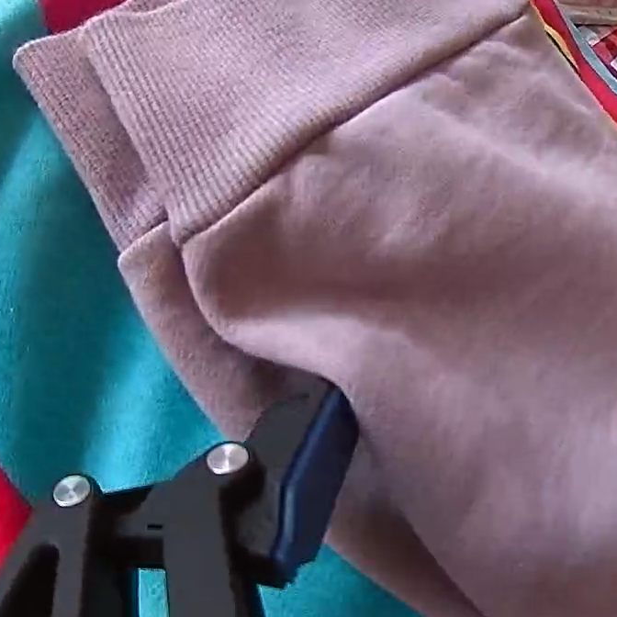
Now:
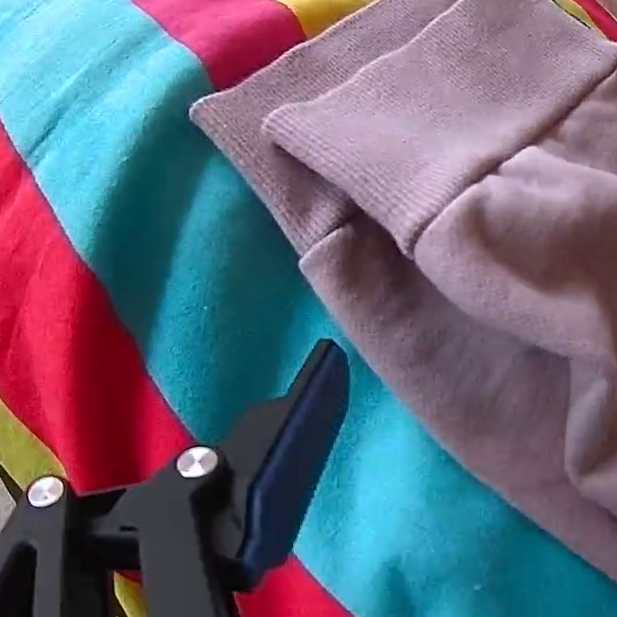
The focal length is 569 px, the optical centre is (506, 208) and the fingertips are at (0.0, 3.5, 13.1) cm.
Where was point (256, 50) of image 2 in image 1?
out of view
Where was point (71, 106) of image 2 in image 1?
out of view
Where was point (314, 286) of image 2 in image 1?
[133, 292]
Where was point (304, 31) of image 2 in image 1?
out of view
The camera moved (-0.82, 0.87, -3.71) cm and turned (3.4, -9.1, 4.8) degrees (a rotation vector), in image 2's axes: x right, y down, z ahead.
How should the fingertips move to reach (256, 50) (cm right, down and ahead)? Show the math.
Same point in image 1: out of view, so can't triangulate
Depth ≈ 17.2 cm
Right of the camera ≈ -8.4 cm
Down from the camera ≈ -5.3 cm
From the fingertips = (right, down, depth) - fingertips = (-8.4, -5.3, 17.2) - (0.0, 3.5, 13.1) = (-8.4, -8.8, 4.1) cm
Is that point where the fingertips would close? no
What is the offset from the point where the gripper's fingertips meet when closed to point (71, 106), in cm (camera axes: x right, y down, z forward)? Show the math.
Same point in image 1: out of view, so can't triangulate
Depth ≈ 13.9 cm
Right of the camera ≈ -13.8 cm
Down from the camera ≈ -3.2 cm
From the fingertips = (right, down, depth) - fingertips = (-13.8, -3.2, 13.9) - (0.0, 3.5, 13.1) = (-13.8, -6.7, 0.8) cm
Is that point where the fingertips would close? no
